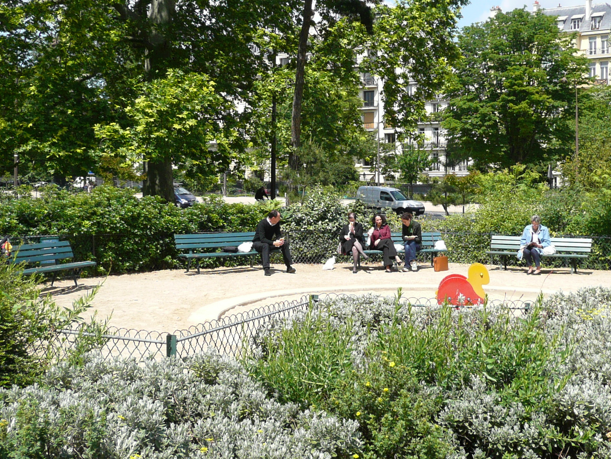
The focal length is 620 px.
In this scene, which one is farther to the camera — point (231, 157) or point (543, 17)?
point (543, 17)

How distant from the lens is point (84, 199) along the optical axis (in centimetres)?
1298

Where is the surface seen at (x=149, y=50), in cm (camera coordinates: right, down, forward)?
(-489, -562, 1922)

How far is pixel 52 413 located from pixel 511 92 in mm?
40569

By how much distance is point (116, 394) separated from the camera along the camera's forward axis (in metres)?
4.70

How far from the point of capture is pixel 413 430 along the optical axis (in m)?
4.69

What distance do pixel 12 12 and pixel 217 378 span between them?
47.0ft

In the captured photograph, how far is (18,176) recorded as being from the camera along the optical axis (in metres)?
32.9

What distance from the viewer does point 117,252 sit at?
1359cm

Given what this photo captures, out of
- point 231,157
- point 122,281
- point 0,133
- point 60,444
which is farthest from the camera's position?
point 231,157

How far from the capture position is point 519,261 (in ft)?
47.5

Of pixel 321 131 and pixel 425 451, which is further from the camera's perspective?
pixel 321 131

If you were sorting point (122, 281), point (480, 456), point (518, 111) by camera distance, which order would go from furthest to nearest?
point (518, 111), point (122, 281), point (480, 456)

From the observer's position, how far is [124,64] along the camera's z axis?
776 inches

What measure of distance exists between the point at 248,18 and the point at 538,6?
5031 cm

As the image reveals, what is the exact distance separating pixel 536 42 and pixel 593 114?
724 cm

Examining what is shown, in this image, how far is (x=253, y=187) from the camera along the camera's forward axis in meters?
30.0

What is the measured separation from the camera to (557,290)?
10.7m

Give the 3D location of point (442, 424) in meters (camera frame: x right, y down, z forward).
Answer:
(1.04, 1.46, 4.77)

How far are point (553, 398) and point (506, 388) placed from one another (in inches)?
14.0

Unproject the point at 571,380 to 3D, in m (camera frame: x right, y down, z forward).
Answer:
(2.20, 1.23, 5.11)

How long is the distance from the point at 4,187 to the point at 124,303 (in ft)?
22.2
